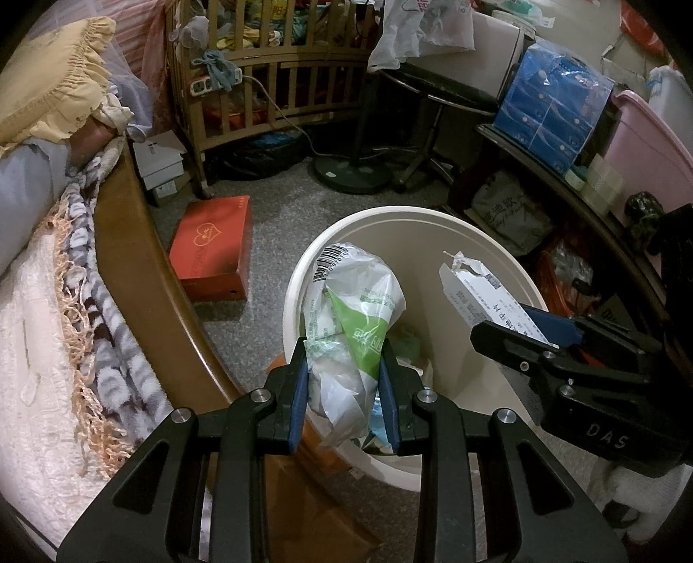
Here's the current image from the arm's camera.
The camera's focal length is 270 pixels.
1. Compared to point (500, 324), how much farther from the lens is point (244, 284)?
55 cm
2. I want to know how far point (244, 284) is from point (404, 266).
49 cm
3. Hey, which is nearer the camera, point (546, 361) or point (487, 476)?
point (487, 476)
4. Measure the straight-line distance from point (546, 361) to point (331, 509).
14 cm
